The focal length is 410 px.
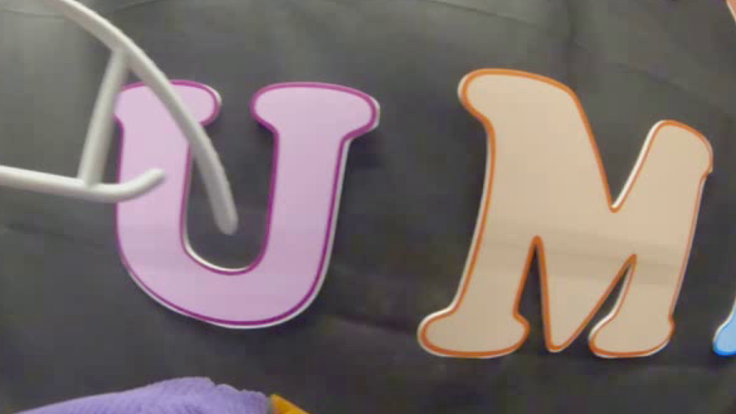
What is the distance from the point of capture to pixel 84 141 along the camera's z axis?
15.29 inches

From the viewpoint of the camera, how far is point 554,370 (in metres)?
0.38

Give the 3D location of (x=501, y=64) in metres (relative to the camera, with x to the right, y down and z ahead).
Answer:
(0.143, -0.158, 0.368)

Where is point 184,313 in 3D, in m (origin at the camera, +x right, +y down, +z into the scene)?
(-0.187, 0.127, 0.372)

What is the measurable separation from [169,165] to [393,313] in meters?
0.29

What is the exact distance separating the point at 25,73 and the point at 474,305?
65.3 centimetres

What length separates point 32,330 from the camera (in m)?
0.35

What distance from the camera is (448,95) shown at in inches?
14.56

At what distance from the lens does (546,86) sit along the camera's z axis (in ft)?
1.13

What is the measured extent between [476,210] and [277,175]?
7.58 inches

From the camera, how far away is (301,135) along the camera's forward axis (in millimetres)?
375

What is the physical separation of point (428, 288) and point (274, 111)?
24.2cm

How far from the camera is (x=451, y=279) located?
1.222ft

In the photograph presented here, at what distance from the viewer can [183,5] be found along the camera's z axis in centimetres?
39.2

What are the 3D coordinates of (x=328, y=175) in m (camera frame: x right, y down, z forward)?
(-0.036, -0.033, 0.376)

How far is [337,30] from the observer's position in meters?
0.38

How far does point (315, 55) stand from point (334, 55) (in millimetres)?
19

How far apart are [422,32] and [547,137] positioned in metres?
0.17
